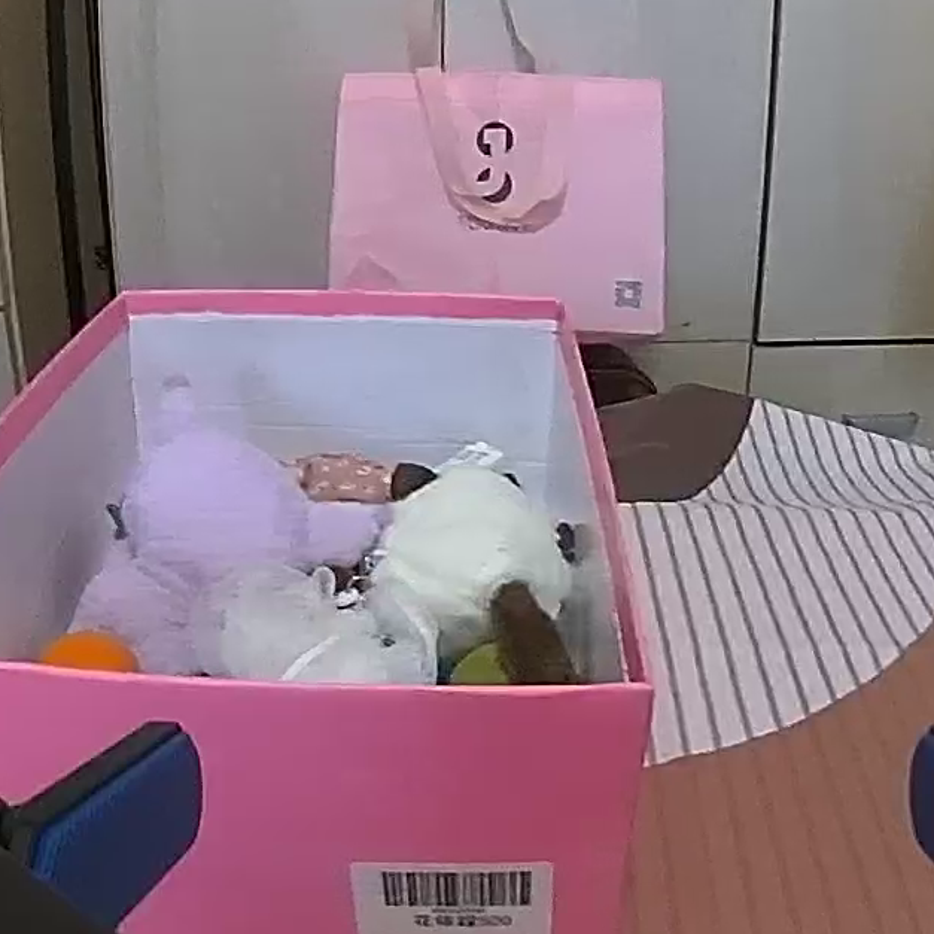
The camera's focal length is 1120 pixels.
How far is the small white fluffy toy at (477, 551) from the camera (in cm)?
40.1
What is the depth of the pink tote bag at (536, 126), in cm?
107.1
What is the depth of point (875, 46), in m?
1.118
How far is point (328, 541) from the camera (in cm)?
38.9
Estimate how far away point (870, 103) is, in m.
1.145
